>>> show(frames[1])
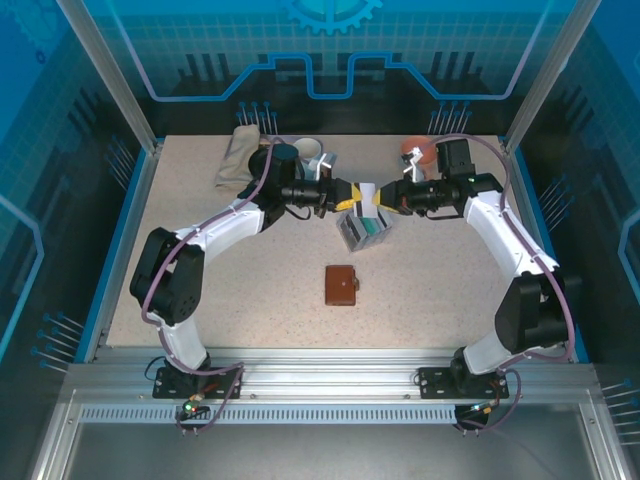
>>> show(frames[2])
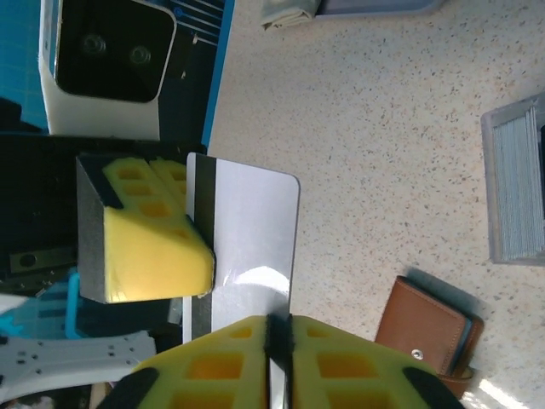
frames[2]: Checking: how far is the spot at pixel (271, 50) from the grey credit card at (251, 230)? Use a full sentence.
In the real scene, the spot at pixel (271, 50) and the grey credit card at (251, 230) are separated by 52.9 cm, point to point.
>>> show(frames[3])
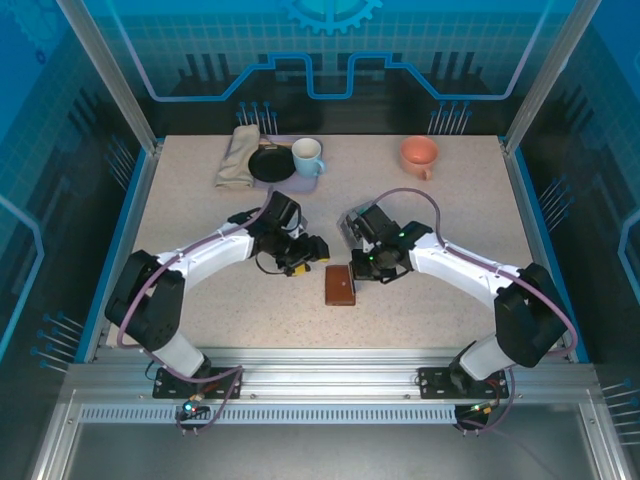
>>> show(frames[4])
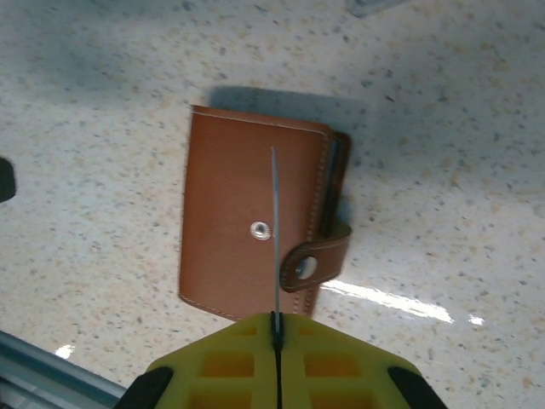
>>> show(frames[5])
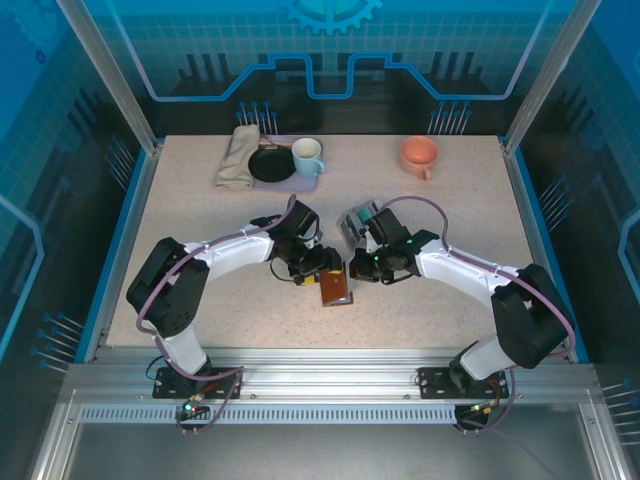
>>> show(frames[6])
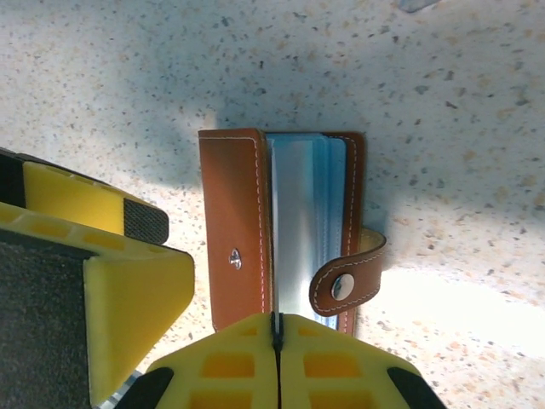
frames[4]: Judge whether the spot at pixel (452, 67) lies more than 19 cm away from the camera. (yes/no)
No.
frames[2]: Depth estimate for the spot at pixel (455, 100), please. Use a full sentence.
The estimated depth of the spot at pixel (455, 100) from the camera is 29.1 cm.
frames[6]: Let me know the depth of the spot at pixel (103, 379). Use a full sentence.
The range from the camera to the spot at pixel (103, 379) is 7.2 cm.
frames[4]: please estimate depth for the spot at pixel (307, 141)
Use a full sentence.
The distance from the camera to the spot at pixel (307, 141) is 13.9 cm.
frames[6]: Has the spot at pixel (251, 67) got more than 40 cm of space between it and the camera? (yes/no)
No.
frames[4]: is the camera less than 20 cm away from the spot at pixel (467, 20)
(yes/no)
Yes.
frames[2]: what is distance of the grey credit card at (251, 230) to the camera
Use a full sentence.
The range from the camera to the grey credit card at (251, 230) is 9.2 cm.
